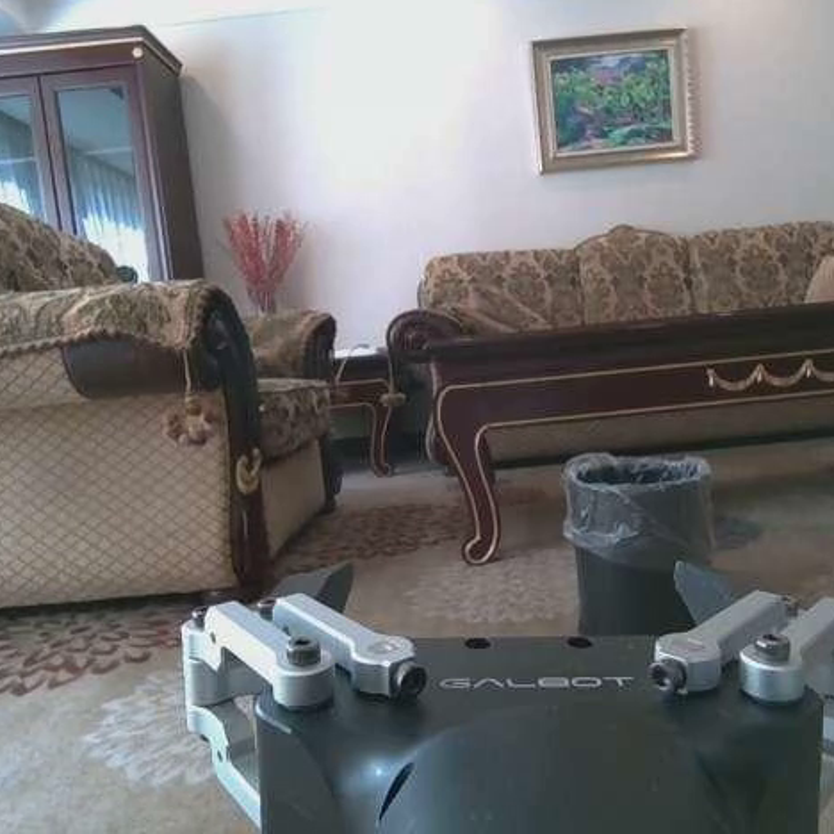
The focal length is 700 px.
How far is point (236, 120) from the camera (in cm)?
356.5
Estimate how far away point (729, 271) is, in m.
3.295
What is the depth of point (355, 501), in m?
2.442
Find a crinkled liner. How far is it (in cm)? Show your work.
Position in the image: (638, 512)
Endpoints: (566, 510), (711, 513)
Apparent size = √((711 − 566)² + (513 − 510)²) = 145 px
True size ≈ 21.7 cm
Depth = focal length × true size ÷ apparent size = 700 × 21.7 ÷ 145 = 104.8 cm
